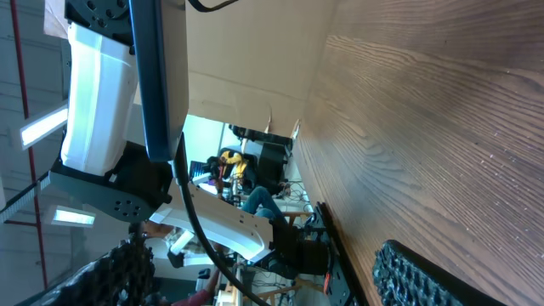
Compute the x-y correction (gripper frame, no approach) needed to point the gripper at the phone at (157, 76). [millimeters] 34 mm left, 57 mm up
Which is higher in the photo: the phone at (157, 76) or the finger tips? the phone at (157, 76)
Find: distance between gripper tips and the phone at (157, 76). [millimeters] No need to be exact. ~68 mm
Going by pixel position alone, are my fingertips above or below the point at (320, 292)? above
